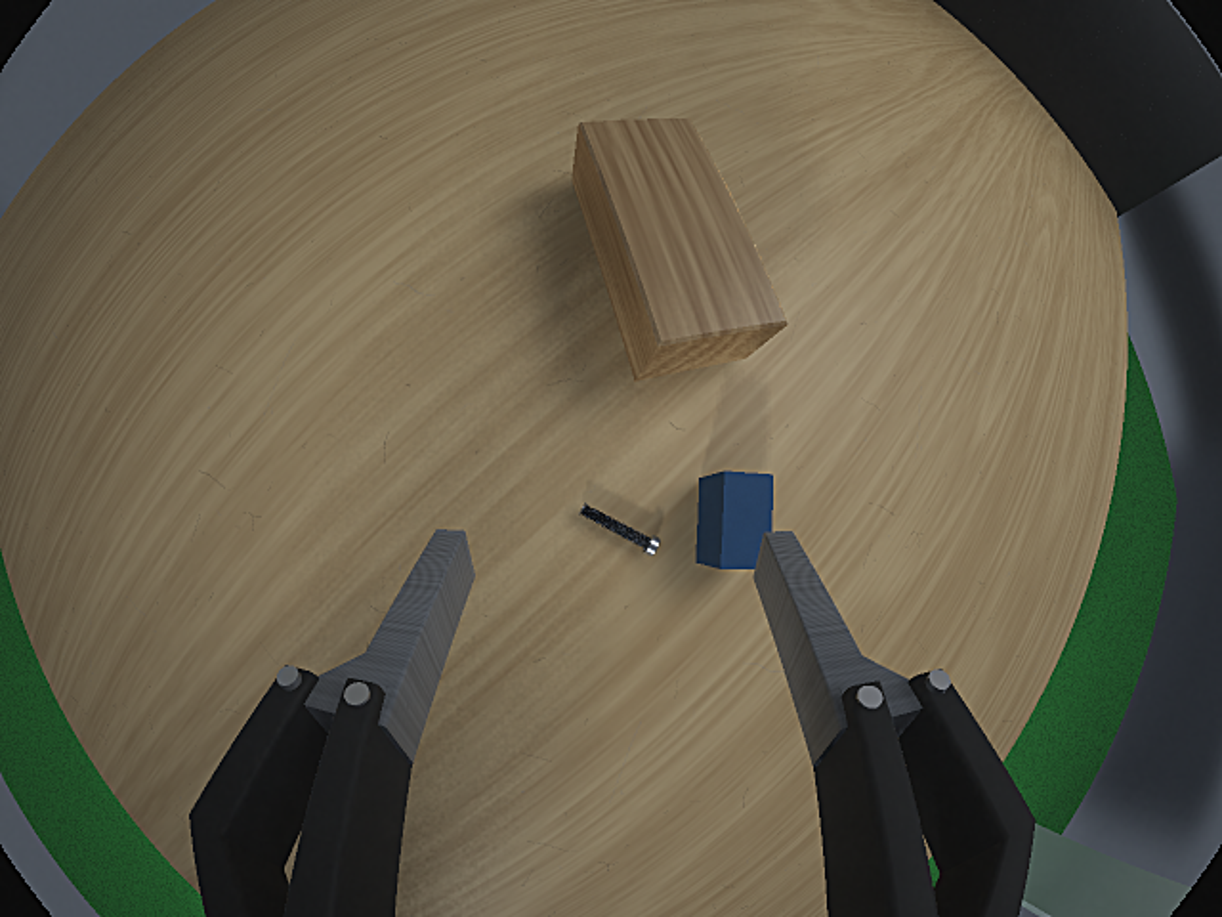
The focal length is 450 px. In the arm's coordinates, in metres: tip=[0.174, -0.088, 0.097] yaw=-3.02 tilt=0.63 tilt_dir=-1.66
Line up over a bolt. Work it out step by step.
Bolt: pixel (621, 530)
Spot straight below the gripper: (590, 545)
Gap right in the image ≈ 0.011 m
Gap up in the image ≈ 0.006 m
Image right, in the arm's axes = (cos(yaw), sin(yaw)) = (cos(-3.02), sin(-3.02)) = (-0.993, -0.121)
Image up, in the arm's axes = (-sin(yaw), cos(yaw)) = (0.121, -0.993)
Move = gap right × image right + gap up × image up = 0.011 × (-0.993, -0.121) + 0.006 × (0.121, -0.993) = (-0.010, -0.007) m
Goal = tip + move = (0.174, -0.088) + (-0.010, -0.007) = (0.164, -0.095) m
Distance to move = √((-0.010)² + (-0.007)²) = 0.012 m
Already lined up (within 0.02 m)? 0.012 < 0.02, so yes
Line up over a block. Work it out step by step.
Block: pixel (734, 518)
Spot straight below the gripper: (590, 545)
Gap right in the image ≈ 0.045 m
Gap up in the image ≈ 0.009 m
Image right, in the arm's axes = (cos(yaw), sin(yaw)) = (cos(-3.02), sin(-3.02)) = (-0.993, -0.121)
Image up, in the arm's axes = (-sin(yaw), cos(yaw)) = (0.121, -0.993)
Move = gap right × image right + gap up × image up = 0.045 × (-0.993, -0.121) + 0.009 × (0.121, -0.993) = (-0.044, -0.014) m
Goal = tip + move = (0.174, -0.088) + (-0.044, -0.014) = (0.130, -0.102) m
Distance to move = √((-0.044)² + (-0.014)²) = 0.046 m
Already lined up (within 0.02 m)? 0.046 ≥ 0.02, so no
